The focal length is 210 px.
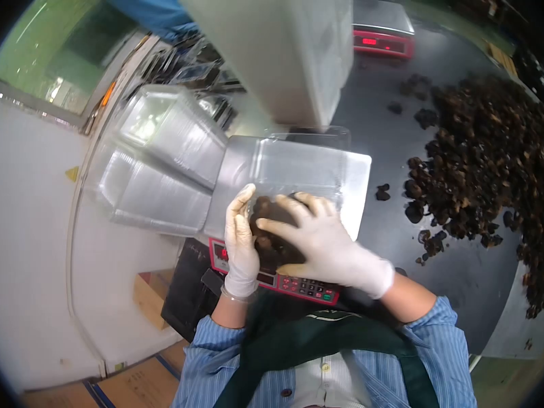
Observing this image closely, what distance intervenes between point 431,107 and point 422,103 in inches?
1.14

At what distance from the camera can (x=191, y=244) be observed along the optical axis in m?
0.847

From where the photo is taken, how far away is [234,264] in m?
0.268

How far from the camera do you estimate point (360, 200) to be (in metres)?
0.331

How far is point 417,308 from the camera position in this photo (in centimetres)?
21.7

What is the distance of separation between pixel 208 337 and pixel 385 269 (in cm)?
29.4

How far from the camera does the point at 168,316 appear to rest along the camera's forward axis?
794mm

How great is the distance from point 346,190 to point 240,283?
226mm

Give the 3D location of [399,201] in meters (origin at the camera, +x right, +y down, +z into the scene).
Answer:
(0.274, -0.008, 0.393)

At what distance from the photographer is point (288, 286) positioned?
15.82 inches

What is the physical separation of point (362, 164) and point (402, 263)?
0.232 m

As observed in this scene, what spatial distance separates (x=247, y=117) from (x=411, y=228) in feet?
1.639

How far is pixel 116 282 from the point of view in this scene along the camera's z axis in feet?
2.729

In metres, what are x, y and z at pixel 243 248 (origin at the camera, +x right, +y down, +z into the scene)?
(-0.036, 0.056, 0.259)

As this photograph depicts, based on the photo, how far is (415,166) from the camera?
0.380 metres

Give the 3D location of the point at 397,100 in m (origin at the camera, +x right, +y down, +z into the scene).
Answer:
(0.313, -0.264, 0.410)

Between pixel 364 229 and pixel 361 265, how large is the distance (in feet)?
0.672

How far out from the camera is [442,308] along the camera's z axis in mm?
200
